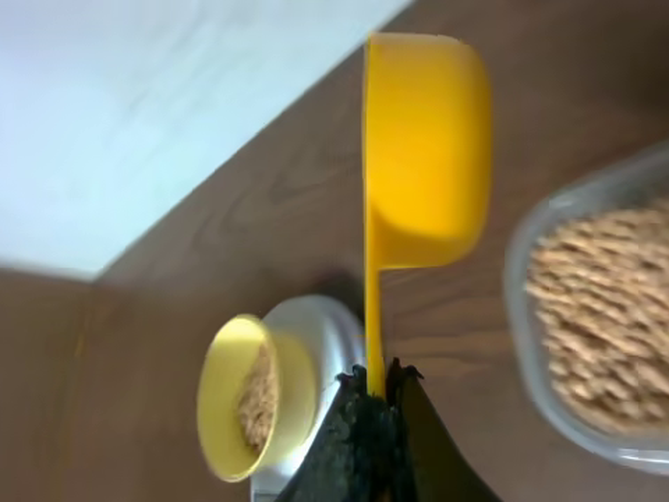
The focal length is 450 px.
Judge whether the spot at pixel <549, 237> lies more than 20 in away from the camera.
no
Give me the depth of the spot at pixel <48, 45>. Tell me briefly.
In camera coordinates, the spot at pixel <48, 45> has a depth of 18.7 in.
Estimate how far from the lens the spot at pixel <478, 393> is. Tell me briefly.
Seen from the camera, the spot at pixel <478, 393> lies at a depth of 11.3 in.
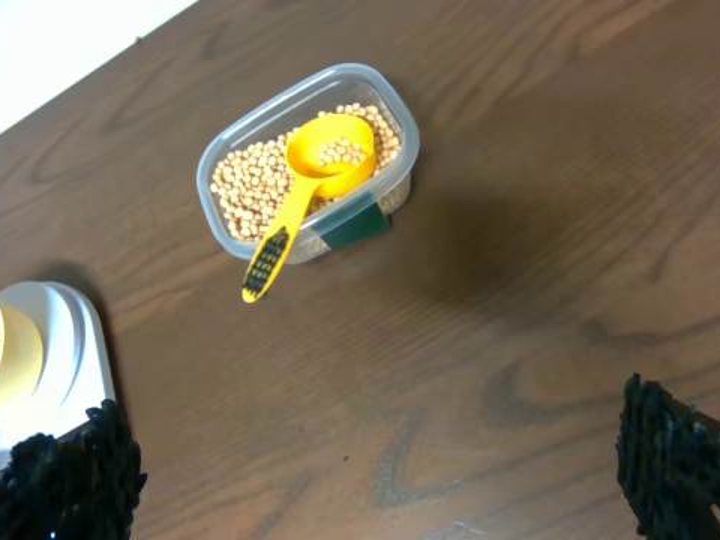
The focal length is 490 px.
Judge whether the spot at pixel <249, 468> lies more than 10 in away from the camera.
yes
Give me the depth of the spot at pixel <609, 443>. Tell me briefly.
In camera coordinates, the spot at pixel <609, 443> has a depth of 11.3 in.
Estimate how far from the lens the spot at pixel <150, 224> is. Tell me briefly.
Seen from the camera, the spot at pixel <150, 224> lies at a depth of 18.1 in.
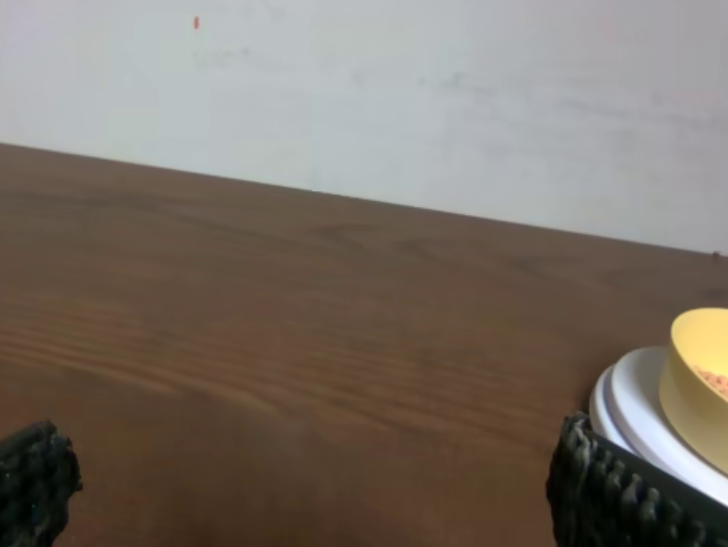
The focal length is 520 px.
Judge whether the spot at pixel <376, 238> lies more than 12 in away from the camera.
yes
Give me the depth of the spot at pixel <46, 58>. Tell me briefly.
In camera coordinates, the spot at pixel <46, 58> has a depth of 21.3 in.
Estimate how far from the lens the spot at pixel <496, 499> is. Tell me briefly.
Seen from the camera, the spot at pixel <496, 499> lies at a depth of 11.3 in.
